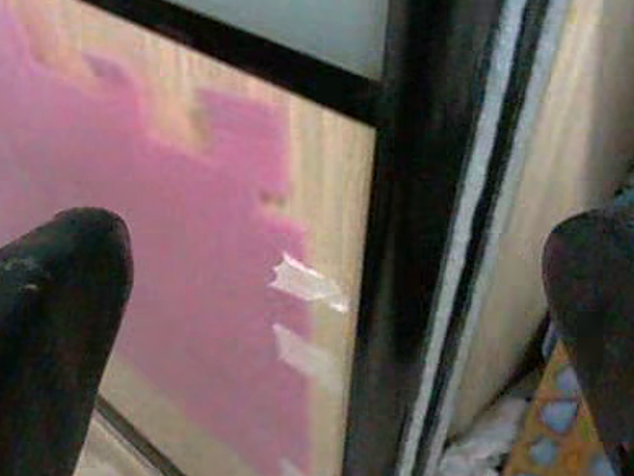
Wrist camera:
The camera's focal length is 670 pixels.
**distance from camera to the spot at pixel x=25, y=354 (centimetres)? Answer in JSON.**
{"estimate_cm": 6.3}

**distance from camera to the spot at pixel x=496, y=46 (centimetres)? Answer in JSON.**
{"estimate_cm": 23.2}

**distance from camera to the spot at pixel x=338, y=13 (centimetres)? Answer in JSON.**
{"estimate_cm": 24.7}

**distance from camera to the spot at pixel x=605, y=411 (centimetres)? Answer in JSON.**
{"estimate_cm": 8.5}

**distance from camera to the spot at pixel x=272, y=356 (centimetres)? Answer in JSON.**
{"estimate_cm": 43.3}

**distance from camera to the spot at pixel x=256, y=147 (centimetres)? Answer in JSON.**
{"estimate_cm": 32.0}

